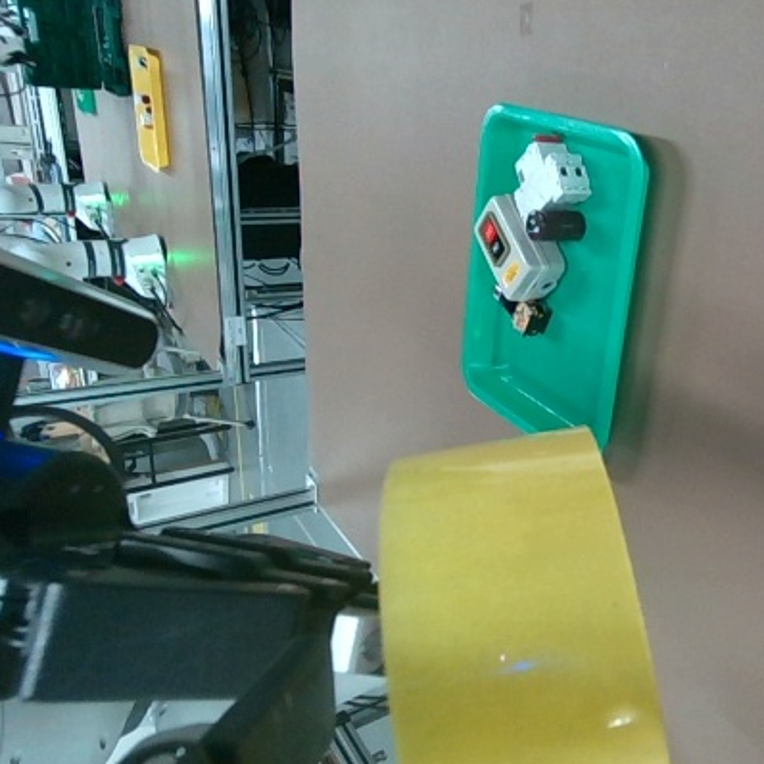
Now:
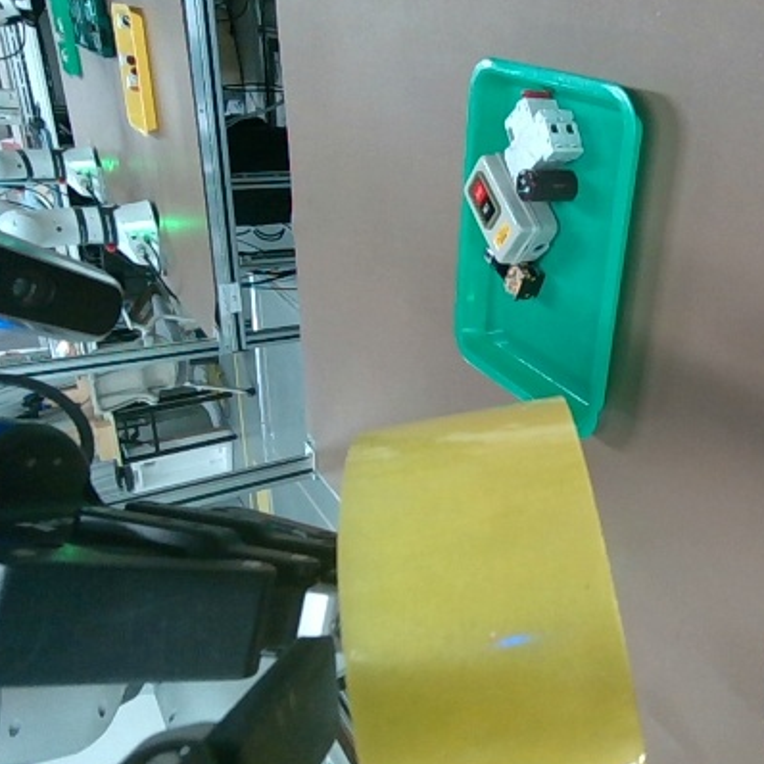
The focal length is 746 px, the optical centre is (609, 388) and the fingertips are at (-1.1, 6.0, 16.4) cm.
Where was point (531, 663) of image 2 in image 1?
[561, 677]
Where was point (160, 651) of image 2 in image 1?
[199, 670]
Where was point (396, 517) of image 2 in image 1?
[435, 540]
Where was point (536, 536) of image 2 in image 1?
[568, 558]
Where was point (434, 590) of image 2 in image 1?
[470, 607]
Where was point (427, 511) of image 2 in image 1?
[464, 535]
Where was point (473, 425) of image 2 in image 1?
[503, 452]
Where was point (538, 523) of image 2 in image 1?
[567, 544]
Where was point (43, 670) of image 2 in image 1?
[90, 687]
